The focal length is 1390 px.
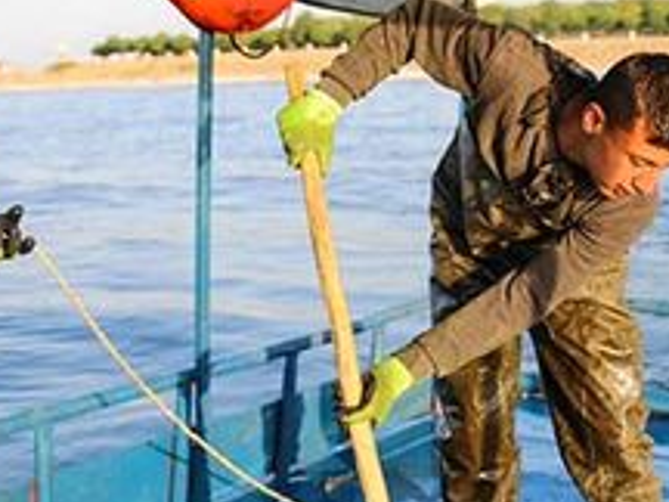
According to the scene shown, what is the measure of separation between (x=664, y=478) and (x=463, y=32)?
356 centimetres

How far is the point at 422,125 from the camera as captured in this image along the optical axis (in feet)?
197

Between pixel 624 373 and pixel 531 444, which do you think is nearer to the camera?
pixel 624 373

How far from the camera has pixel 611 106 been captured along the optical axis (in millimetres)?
4098

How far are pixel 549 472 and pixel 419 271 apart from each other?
19242mm

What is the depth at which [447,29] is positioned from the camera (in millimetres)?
4949

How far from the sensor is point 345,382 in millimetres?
4341

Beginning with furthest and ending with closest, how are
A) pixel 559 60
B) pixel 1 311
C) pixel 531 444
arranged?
1. pixel 1 311
2. pixel 531 444
3. pixel 559 60

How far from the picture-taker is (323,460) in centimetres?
793

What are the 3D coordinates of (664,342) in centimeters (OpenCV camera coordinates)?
(527, 146, 2180)

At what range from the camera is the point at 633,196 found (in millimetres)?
4294

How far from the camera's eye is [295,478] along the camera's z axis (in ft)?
25.3

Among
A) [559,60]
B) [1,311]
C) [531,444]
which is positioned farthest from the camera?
[1,311]

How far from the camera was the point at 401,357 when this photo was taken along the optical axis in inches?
167

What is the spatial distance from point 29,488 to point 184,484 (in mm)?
942

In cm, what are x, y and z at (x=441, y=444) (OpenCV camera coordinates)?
(39, 71, 508)

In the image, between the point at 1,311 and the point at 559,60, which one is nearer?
the point at 559,60

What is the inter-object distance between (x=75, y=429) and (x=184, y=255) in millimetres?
13623

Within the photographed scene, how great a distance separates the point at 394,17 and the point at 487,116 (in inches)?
21.2

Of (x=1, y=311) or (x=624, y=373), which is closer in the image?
(x=624, y=373)

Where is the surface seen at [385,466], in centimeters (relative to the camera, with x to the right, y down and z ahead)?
(30, 124, 801)

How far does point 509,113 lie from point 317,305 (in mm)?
19318

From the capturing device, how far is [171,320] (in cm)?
2392
